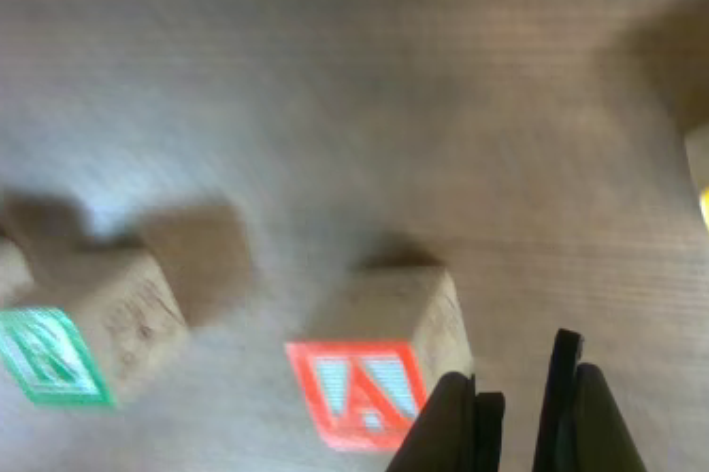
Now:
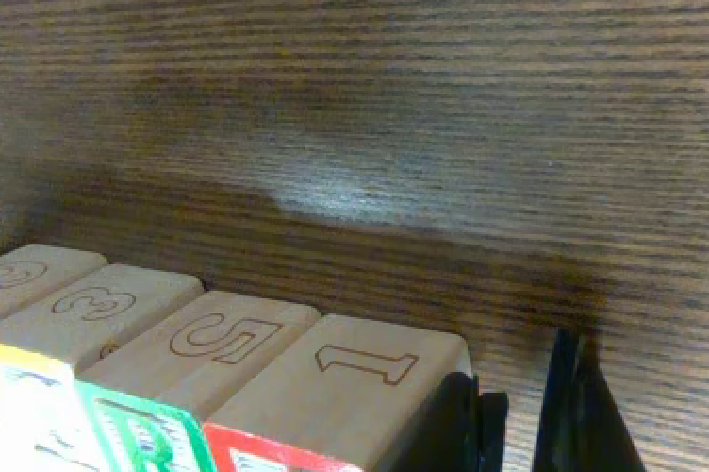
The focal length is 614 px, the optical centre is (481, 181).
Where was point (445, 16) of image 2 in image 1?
[192, 83]
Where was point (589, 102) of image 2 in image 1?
[273, 131]
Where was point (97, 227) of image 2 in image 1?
out of view
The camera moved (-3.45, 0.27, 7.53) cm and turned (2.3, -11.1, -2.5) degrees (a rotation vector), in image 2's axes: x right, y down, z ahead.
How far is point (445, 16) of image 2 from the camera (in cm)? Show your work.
Match in image 1: (192, 83)
Lens distortion: small
With the camera's turn undone = (192, 83) rotated by (-2.3, 11.1, 2.5) degrees = (331, 105)
Parallax in x = 331 - 445 = -114 px
Pixels from centre = 331 - 481 = -150 px
Depth = (focal length × move right - pixels from centre × move ahead) / parallax = (614 × (-3.45) - (-150) × 7.53) / (-114) = (-2118.3 - (-1129.5)) / (-114) = -988.8 / (-114) = 8.7 cm
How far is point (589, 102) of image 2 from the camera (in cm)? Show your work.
Match in image 1: (273, 131)
Lens distortion: small
With the camera's turn undone = (273, 131) rotated by (-2.3, 11.1, 2.5) degrees = (401, 151)
Parallax in x = 401 - 589 = -188 px
Pixels from centre = 401 - 481 = -80 px
Depth = (focal length × move right - pixels from centre × move ahead) / parallax = (614 × (-3.45) - (-80) × 7.53) / (-188) = (-2118.3 - (-602.4)) / (-188) = -1515.9 / (-188) = 8.1 cm
